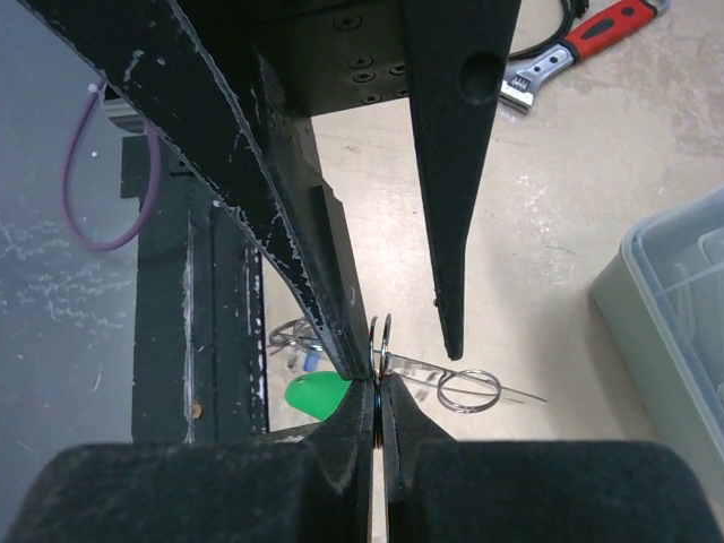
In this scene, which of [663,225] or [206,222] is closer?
[663,225]

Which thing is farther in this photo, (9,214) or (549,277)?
(9,214)

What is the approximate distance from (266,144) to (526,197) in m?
0.403

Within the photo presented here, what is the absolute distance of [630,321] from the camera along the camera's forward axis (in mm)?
356

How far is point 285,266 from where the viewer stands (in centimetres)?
11.4

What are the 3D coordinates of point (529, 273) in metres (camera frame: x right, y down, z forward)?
(0.151, 0.002, 0.435)

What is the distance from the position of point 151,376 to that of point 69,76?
0.327m

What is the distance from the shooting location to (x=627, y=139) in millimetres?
466

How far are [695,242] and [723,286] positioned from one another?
3.0 cm

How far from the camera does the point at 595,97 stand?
0.481 meters

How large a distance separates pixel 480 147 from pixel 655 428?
15.54 inches

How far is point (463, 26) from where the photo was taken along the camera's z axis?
78 millimetres

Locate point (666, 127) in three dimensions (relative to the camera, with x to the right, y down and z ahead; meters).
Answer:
(0.300, -0.142, 0.467)

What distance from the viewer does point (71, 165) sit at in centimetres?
48.8

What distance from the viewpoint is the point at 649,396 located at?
1.235 feet

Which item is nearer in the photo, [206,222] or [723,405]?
[723,405]

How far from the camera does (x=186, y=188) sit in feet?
1.556
